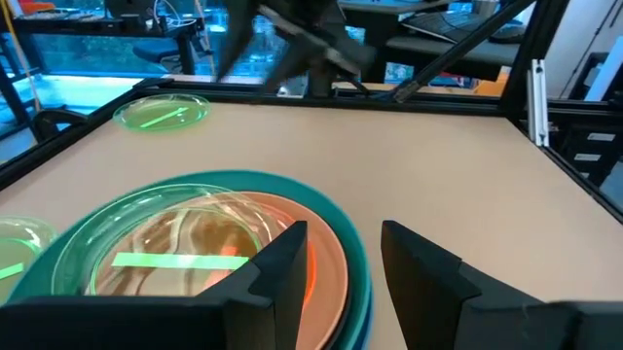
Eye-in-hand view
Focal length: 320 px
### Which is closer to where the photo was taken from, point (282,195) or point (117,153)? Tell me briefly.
Point (282,195) is closer.

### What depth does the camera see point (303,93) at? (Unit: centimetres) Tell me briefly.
Estimated at 61.8cm.

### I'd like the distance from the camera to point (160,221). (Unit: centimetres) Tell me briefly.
That's 27.4cm.

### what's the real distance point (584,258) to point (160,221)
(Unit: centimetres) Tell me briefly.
Around 40.3cm.

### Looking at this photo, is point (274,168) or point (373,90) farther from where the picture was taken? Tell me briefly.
I think point (373,90).

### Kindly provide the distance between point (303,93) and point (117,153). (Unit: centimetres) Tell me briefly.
My estimate is 33.7cm.

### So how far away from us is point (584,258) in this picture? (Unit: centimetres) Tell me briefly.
Around 30.6cm.

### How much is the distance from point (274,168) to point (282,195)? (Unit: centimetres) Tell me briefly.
Around 11.3cm, point to point.

